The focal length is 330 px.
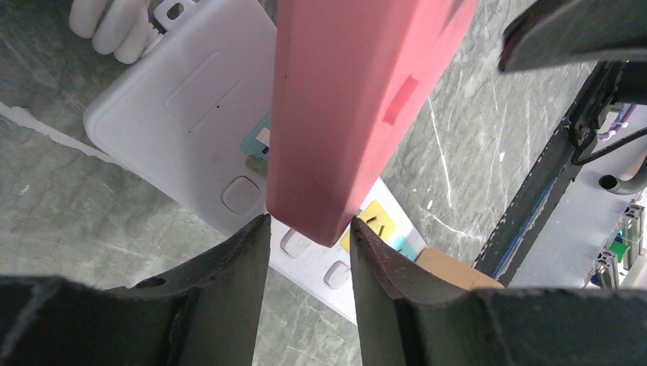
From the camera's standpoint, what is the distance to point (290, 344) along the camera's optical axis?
0.787 ft

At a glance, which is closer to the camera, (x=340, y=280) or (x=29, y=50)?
(x=29, y=50)

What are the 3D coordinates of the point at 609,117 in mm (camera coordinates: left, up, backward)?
(-386, 92, -439)

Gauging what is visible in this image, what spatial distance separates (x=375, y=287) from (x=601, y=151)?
47.5 centimetres

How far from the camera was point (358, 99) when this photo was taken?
0.078 metres

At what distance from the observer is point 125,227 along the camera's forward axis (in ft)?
0.494

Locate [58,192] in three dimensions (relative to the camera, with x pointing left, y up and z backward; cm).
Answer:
(10.7, -0.3, -13.2)

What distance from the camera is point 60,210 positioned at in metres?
0.134

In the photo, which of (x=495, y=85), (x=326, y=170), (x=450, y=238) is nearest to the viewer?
(x=326, y=170)

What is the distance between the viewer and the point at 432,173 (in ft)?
0.887

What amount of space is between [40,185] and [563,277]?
742 mm

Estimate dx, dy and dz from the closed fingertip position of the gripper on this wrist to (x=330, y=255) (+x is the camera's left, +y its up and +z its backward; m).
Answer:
(-0.011, -0.023, -0.040)

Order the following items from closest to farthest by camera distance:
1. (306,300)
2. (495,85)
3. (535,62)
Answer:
1. (535,62)
2. (306,300)
3. (495,85)

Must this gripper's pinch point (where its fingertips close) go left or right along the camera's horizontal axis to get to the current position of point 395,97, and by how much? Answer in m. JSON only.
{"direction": "right", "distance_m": 0.025}

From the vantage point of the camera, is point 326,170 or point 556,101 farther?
point 556,101

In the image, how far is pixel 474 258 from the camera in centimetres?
36.5

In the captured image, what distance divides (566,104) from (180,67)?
41.8cm

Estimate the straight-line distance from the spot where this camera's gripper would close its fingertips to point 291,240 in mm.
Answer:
24

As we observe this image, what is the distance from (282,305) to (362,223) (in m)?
0.119

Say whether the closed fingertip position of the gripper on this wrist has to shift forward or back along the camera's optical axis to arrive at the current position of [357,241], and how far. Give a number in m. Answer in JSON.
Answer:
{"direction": "back", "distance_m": 0.022}

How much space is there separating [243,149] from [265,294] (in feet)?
0.368

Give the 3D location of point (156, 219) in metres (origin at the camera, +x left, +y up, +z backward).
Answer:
(0.080, -0.017, -0.157)

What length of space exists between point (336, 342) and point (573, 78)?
0.374 metres

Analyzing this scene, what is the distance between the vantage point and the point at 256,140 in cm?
14.0

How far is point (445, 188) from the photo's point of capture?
288mm

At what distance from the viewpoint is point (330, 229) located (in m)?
0.126

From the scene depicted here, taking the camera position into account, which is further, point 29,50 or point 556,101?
point 556,101
